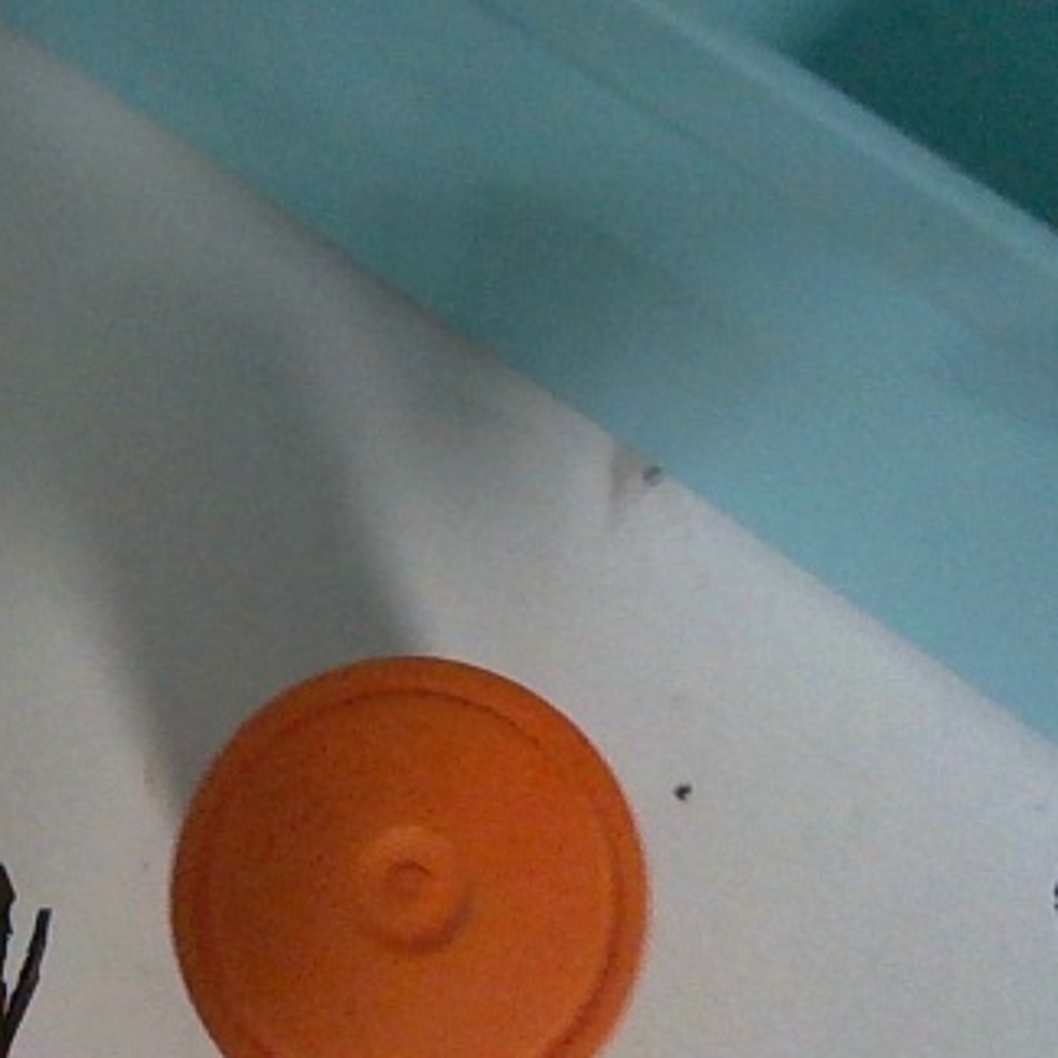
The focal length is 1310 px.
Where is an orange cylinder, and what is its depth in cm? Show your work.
Pixel: (409, 896)
Endpoints: (219, 765), (601, 1038)
Size in pixels = √((601 − 219)² + (1038 − 765)²) = 470 px
Actual size ≈ 4.4 cm
Distance = focal length × actual size ÷ size in pixels = 1310 × 4.4 ÷ 470 = 12.3 cm
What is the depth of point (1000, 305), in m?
0.130
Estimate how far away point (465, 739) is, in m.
0.128
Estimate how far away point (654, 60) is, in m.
0.133
